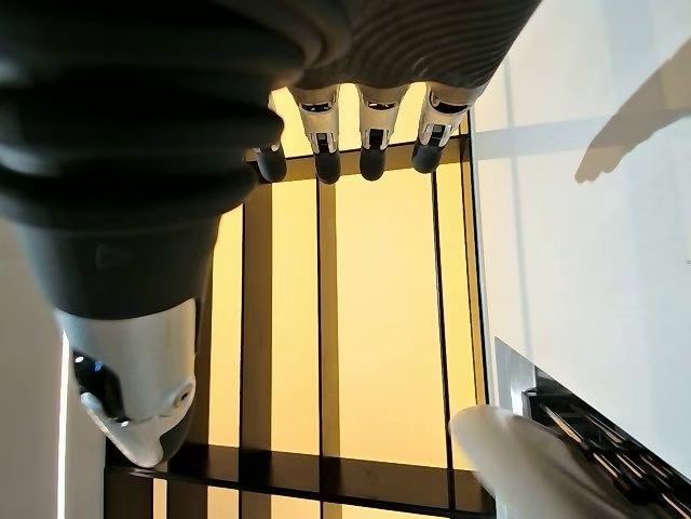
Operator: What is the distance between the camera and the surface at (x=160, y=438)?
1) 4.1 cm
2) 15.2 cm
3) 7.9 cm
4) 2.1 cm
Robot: 3
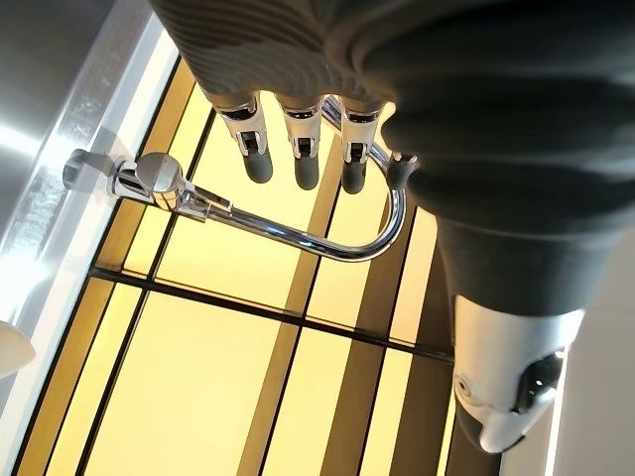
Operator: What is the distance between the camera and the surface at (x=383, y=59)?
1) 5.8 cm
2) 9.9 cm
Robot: 1
